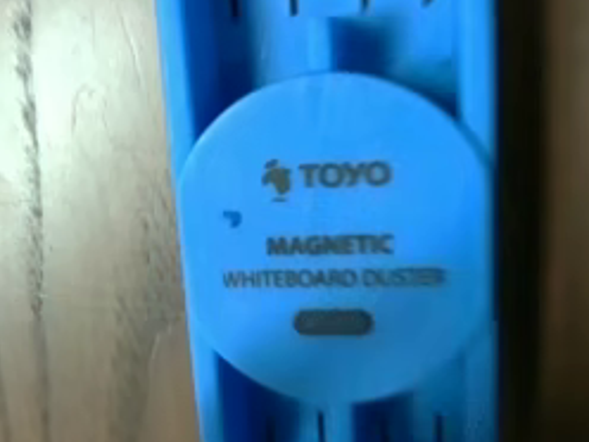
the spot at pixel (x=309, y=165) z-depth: 12 cm
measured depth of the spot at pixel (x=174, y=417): 16 cm
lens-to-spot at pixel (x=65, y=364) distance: 16 cm
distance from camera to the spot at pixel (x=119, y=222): 15 cm
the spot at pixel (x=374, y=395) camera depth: 12 cm
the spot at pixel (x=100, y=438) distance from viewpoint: 16 cm
